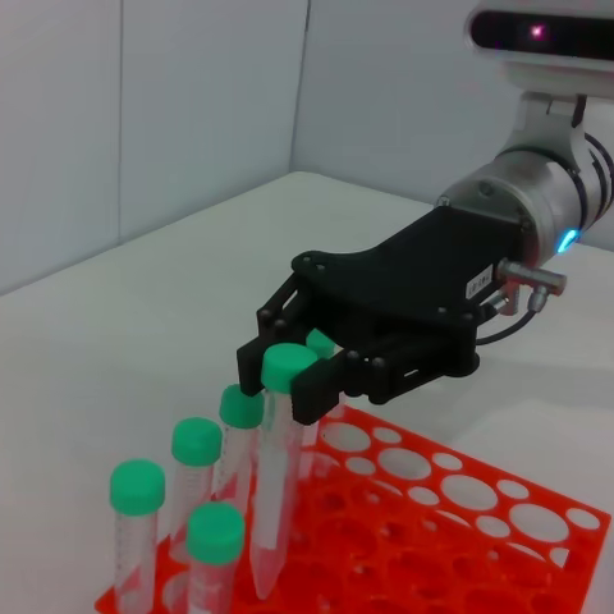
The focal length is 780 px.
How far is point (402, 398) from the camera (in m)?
0.586
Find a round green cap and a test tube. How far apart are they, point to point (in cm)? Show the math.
Round green cap: at (137, 480), depth: about 29.8 cm
Test tube: at (216, 523), depth: about 28.4 cm
Difference in the image plane: about 3.3 cm
Depth difference = 29.8 - 28.4 = 1.4 cm
Distance = sqrt(difference in the image plane^2 + depth difference^2) = sqrt(3.3^2 + 1.4^2) = 3.6 cm
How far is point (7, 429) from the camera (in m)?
0.505
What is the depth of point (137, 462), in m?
0.308
